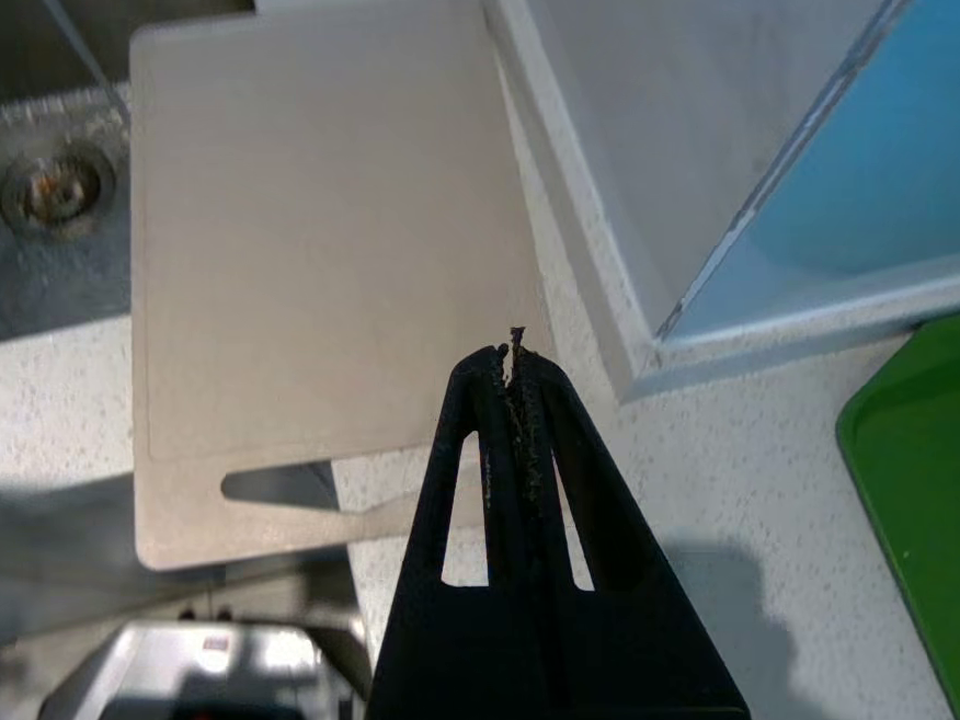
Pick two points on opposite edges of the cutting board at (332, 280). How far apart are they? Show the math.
Real size ≈ 24.7 cm
Opposite edges: (133, 297), (535, 264)
Size in pixels = √((535 − 133)² + (297 − 264)²) = 403 px
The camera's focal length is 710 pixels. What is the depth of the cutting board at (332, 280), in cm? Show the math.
Distance from the camera = focal length × real size ÷ size in pixels = 710 × 24.7 ÷ 403 = 43.5 cm
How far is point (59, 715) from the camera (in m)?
0.981
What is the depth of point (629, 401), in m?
0.404
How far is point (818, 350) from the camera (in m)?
0.404
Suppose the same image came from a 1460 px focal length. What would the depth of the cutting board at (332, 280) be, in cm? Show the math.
Distance from the camera = focal length × real size ÷ size in pixels = 1460 × 24.7 ÷ 403 = 89.5 cm
